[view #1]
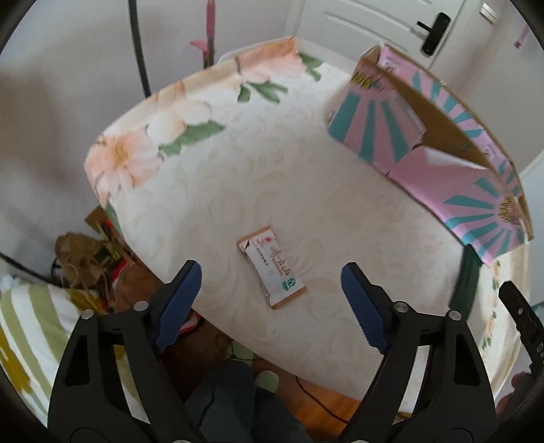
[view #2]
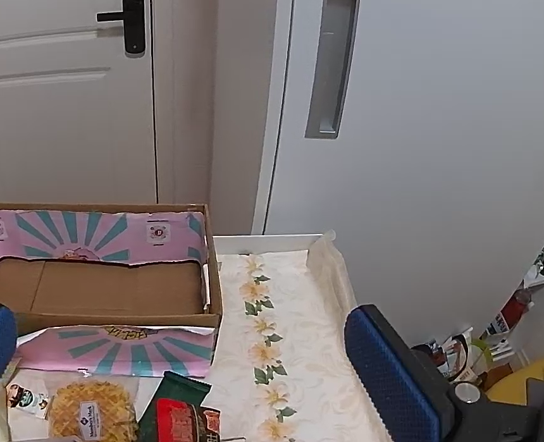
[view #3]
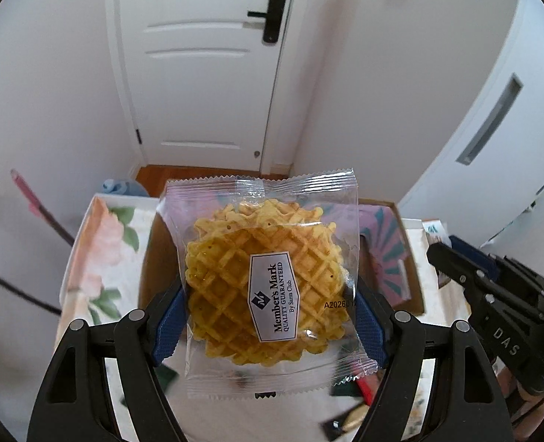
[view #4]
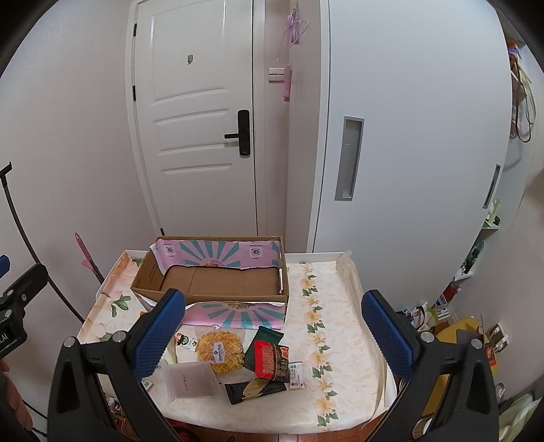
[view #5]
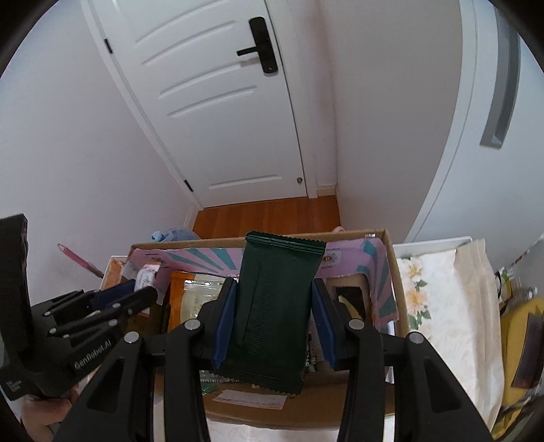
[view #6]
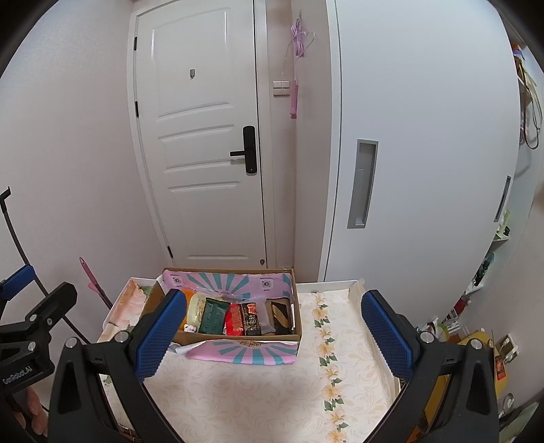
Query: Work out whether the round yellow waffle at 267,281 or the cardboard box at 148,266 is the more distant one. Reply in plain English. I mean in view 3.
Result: The cardboard box, I'd say.
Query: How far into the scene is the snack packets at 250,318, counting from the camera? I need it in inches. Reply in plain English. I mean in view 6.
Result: Roughly 15.8 in from the viewpoint.
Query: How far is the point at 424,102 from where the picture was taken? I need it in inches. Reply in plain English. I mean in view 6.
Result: Estimated at 11.3 in.
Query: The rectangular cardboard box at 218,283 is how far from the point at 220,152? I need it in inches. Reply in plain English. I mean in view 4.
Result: roughly 36.0 in
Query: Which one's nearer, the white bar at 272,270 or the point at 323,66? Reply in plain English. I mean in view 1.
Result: The white bar at 272,270 is closer to the camera.
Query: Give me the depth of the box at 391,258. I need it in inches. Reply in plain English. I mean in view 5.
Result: Estimated at 6.4 in.
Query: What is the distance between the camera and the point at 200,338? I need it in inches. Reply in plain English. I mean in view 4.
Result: Its depth is about 14.4 in.
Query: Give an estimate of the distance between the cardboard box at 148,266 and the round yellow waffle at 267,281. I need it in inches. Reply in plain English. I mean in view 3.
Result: Around 6.5 in, point to point.
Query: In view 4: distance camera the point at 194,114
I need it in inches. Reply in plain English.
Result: Close to 39.9 in.
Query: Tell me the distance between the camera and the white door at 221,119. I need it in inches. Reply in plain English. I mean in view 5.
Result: 35.7 in from the camera.
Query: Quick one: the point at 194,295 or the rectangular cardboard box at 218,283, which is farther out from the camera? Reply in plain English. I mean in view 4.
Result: It's the rectangular cardboard box at 218,283.
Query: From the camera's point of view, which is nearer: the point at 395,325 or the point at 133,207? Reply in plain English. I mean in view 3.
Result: the point at 395,325
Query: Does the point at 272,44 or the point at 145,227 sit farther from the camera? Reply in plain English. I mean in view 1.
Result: The point at 272,44 lies farther out.
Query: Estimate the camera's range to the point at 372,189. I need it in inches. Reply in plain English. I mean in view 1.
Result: It's 7.8 in away.
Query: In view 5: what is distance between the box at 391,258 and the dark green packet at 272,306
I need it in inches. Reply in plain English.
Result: Roughly 4.6 in in a straight line.
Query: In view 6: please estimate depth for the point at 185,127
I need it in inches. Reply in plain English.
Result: Estimated at 40.3 in.
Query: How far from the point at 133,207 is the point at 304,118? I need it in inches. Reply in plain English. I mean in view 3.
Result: They're about 39.8 in apart.
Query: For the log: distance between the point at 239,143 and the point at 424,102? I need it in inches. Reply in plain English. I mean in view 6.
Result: It's about 38.3 in.
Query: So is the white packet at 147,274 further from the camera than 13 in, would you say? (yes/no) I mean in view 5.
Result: no
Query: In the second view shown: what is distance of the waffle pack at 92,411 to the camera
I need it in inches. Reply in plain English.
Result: Roughly 12.3 in from the viewpoint.
